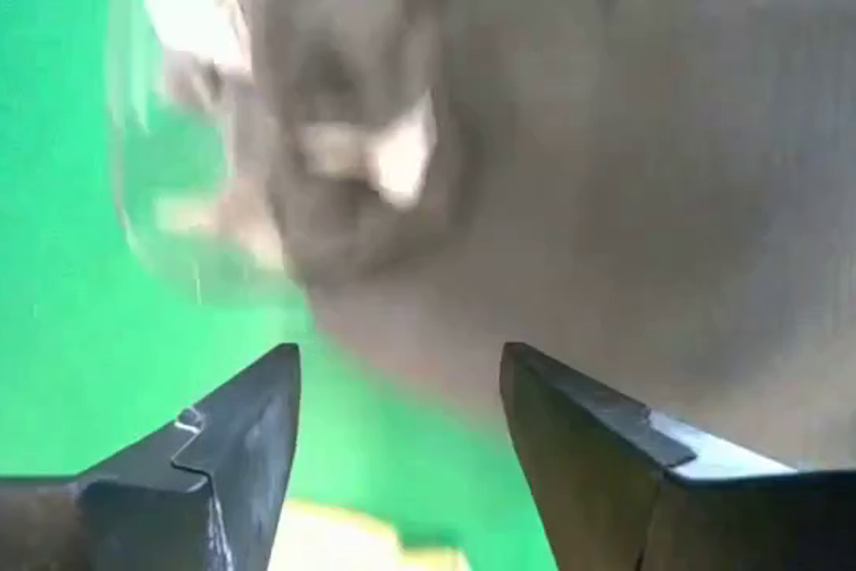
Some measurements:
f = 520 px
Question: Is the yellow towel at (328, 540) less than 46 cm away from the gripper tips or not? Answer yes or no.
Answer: yes

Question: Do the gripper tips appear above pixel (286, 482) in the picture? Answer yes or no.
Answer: yes

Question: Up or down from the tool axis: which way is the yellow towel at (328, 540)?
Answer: down

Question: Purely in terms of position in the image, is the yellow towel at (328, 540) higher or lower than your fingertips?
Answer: lower

